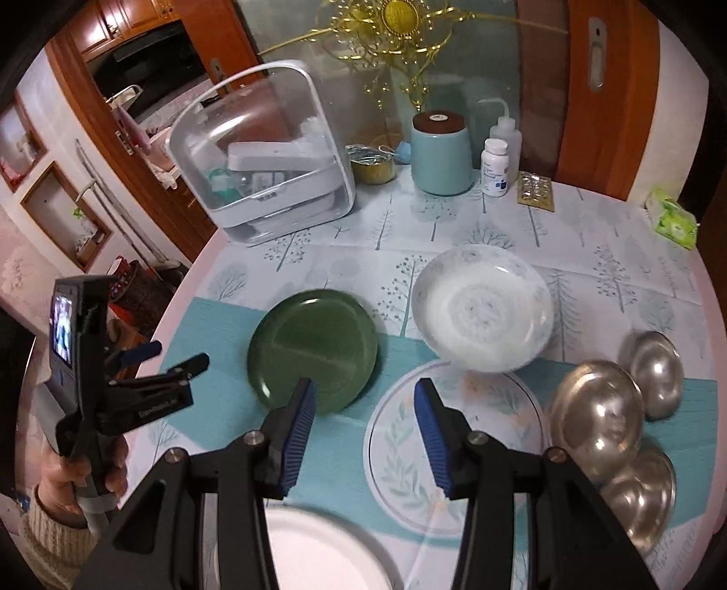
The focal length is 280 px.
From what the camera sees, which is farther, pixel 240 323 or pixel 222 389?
pixel 240 323

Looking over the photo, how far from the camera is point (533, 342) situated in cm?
28.6

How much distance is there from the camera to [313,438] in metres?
0.29

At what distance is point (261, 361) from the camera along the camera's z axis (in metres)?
0.35

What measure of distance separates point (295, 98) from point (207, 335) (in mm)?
397

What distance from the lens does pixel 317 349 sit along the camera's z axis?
0.35m

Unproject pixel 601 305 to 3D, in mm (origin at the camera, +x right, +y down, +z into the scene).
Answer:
(333, -10, 284)

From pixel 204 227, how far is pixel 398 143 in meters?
1.12

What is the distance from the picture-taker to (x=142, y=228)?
1027 millimetres

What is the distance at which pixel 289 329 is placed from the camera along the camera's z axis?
36.5 centimetres

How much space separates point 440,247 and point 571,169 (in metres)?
0.38

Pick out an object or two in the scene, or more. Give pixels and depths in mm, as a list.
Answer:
- tablecloth (591,236): 340 mm
- green plate (312,350): 347 mm
- leaf-patterned plate (407,450): 267 mm
- white bowl (484,309): 328 mm

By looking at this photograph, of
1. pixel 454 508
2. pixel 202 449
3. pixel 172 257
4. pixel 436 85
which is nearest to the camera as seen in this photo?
pixel 454 508

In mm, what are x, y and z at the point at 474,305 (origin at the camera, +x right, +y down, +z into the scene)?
(139, -10, 333)

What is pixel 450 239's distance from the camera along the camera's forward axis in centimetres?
39.5

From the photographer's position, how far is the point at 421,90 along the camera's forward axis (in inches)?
15.48

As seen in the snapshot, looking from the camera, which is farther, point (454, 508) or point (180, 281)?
point (180, 281)

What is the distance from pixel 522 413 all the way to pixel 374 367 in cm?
18.1
